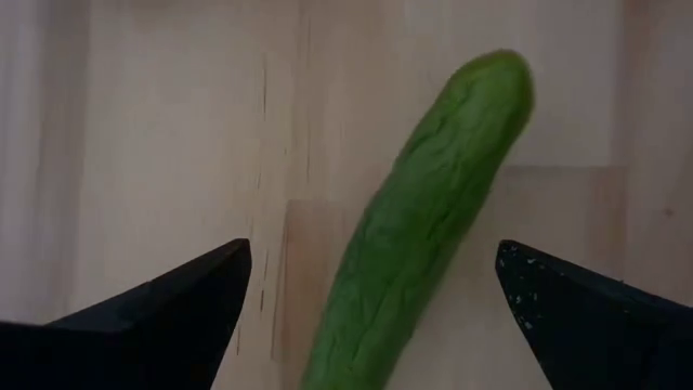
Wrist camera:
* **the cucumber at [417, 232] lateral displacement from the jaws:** Right 1.3 cm.
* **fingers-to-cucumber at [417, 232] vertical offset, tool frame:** Up 0.4 cm.
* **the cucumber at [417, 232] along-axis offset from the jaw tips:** 1.1 cm.
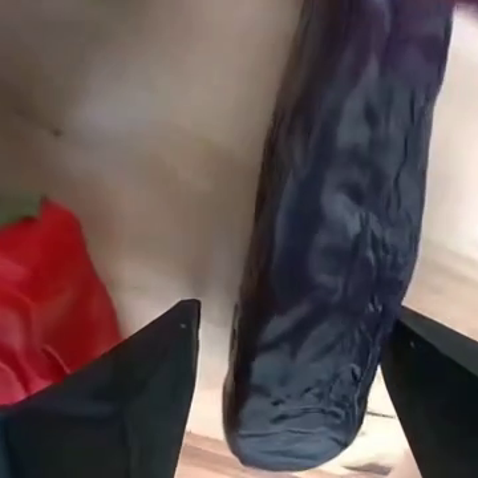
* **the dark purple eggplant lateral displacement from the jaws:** Right 0.6 cm.
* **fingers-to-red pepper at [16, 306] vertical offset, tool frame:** Up 1.3 cm.
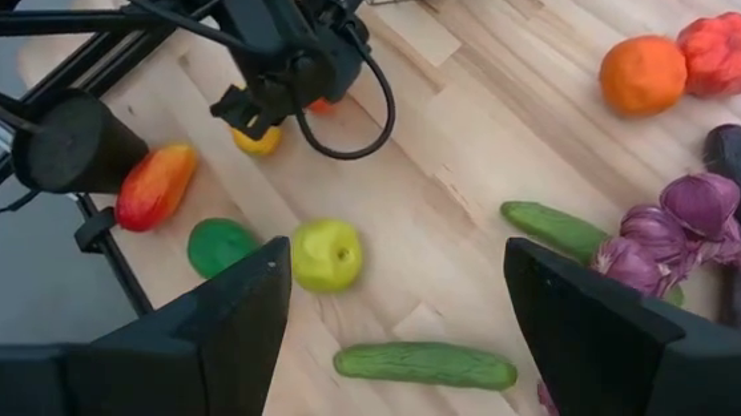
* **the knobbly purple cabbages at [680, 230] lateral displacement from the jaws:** Right 23.9 cm.
